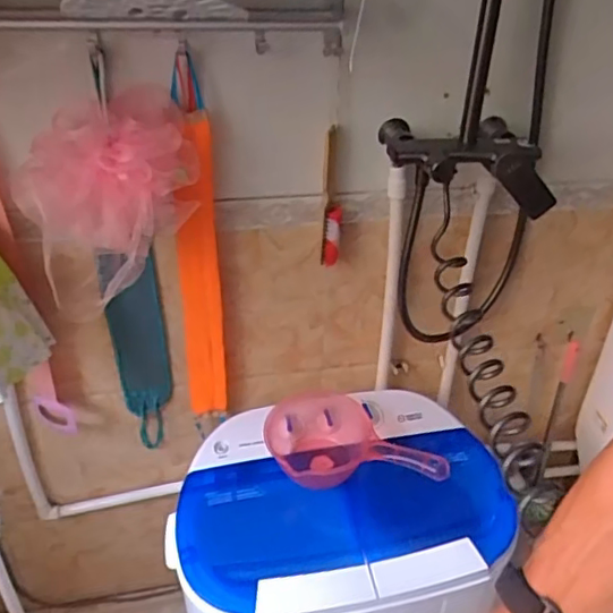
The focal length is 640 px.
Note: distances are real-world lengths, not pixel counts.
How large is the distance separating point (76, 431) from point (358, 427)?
1.480 feet

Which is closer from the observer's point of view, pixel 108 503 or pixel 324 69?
pixel 324 69

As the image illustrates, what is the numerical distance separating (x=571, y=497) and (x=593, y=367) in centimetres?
89.0

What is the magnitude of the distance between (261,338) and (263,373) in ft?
0.25

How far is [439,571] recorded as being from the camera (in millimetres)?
845

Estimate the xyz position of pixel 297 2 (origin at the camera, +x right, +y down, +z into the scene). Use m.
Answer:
(-0.010, -0.349, 0.720)

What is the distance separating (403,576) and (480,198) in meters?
0.53

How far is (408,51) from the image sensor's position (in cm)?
77.4

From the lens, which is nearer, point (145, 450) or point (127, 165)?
point (127, 165)

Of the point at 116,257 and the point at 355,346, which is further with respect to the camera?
the point at 355,346

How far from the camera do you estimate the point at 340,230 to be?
90.1 centimetres

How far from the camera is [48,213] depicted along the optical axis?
0.70 m

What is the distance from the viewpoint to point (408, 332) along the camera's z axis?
3.365 feet

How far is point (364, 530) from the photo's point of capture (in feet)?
2.92

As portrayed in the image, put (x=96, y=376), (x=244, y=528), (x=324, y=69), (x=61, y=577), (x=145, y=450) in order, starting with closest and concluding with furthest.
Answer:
1. (x=324, y=69)
2. (x=244, y=528)
3. (x=96, y=376)
4. (x=145, y=450)
5. (x=61, y=577)

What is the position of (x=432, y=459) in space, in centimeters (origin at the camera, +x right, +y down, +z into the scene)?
(16.9, 20.5, 85.9)

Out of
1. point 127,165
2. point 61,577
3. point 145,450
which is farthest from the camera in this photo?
point 61,577

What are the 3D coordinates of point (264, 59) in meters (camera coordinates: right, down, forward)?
(-0.049, -0.290, 0.738)

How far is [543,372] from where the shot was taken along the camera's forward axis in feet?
3.87

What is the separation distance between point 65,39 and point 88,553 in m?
0.94

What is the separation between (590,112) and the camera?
862 mm

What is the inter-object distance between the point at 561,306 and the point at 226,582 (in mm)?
718

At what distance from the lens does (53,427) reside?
1.03 m
